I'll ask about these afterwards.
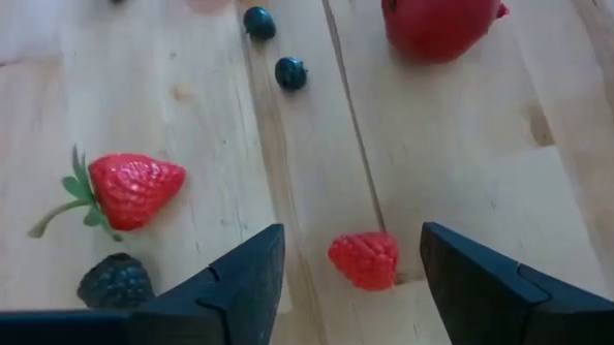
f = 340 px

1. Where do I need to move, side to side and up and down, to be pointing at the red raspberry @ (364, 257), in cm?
0.3 to the right and 1.4 down
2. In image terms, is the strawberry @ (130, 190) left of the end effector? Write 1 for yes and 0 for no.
1
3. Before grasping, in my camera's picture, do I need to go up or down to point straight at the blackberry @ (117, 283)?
down
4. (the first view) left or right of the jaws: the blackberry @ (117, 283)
left
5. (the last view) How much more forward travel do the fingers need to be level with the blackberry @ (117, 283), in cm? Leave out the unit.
1.3
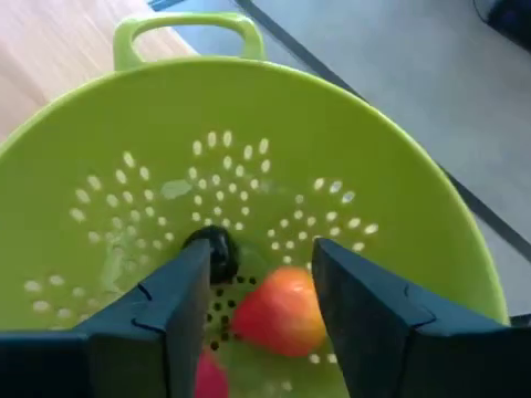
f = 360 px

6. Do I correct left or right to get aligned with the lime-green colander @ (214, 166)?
left
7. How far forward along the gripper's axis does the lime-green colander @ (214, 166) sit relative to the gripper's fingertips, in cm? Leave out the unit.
5.6
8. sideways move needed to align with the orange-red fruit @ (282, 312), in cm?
0.8 to the right
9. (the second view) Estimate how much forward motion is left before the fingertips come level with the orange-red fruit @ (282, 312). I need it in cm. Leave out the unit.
1.7
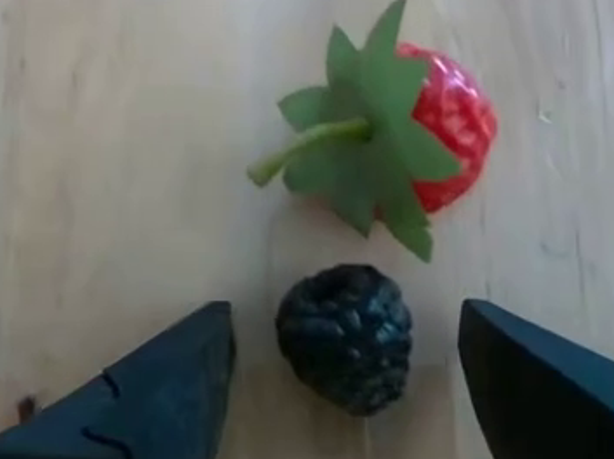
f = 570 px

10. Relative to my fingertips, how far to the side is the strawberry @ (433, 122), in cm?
1.0 to the right
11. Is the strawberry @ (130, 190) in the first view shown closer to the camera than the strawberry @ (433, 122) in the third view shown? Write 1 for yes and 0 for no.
0
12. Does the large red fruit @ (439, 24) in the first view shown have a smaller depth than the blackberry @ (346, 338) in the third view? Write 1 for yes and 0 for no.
0
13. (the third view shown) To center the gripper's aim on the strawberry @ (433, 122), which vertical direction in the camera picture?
up
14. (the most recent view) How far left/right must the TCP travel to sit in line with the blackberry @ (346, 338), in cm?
0.3 to the left
